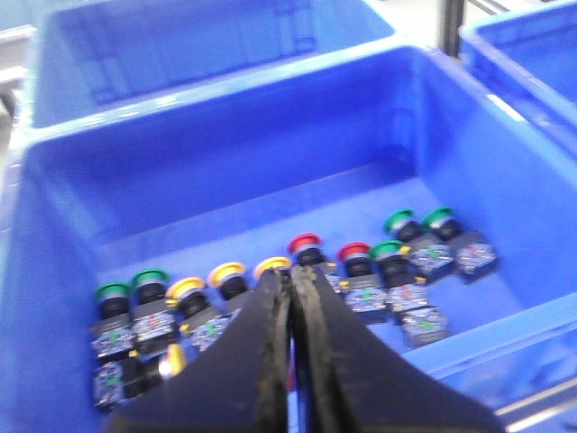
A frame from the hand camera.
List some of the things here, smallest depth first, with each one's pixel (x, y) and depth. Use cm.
- blue plastic bin: [329, 145]; 53.2 cm
- blue plastic bin: [528, 59]; 53.4 cm
- blue plastic bin: [98, 56]; 70.3 cm

